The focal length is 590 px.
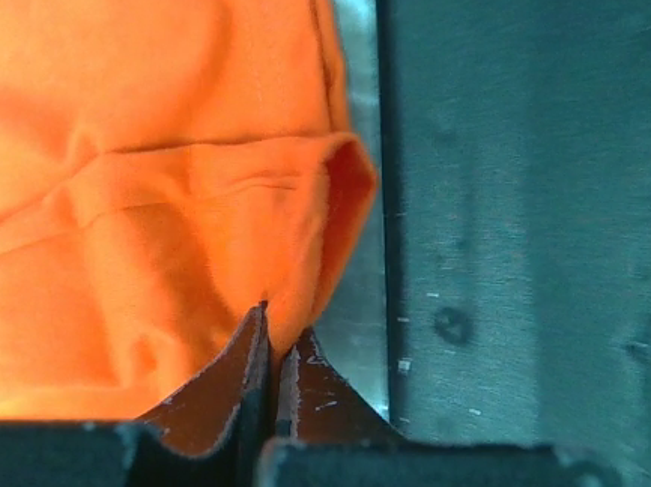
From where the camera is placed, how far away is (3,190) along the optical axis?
0.518ft

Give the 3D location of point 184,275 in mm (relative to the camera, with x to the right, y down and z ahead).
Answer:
(-37, 9, 154)

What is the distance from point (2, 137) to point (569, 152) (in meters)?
0.147

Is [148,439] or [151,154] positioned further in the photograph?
[151,154]

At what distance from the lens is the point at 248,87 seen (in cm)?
14.8

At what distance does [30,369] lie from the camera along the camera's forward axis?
161 mm

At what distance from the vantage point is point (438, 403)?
16.1cm

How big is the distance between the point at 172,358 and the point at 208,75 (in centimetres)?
7.3

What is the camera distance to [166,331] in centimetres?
15.3

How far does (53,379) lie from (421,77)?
0.128m

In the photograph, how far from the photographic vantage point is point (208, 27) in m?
0.147

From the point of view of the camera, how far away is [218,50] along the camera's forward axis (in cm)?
14.8

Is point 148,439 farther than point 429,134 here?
No

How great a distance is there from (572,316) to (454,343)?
3.0 centimetres

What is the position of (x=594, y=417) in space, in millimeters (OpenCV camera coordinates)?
(71, 46, 156)

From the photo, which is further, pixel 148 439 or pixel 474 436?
pixel 474 436

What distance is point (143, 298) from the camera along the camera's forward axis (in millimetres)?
153

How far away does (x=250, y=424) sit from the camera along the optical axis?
0.079 m

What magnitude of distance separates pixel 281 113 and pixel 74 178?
59mm

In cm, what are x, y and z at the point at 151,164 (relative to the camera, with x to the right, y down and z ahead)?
(-4.5, -2.0, 15.2)
